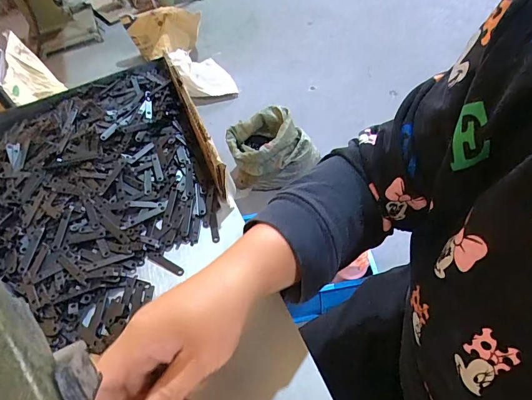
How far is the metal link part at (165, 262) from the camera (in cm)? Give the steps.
Edge pixels: (148, 253), (183, 273)
Physical span ≈ 4.4 cm
Span in the image = √((183 - 148)² + (273 - 253)²) = 40 px
Focal length ≈ 370 px
Depth = focal length × physical span / span in the image = 370 × 4.4 / 40 = 40.7 cm
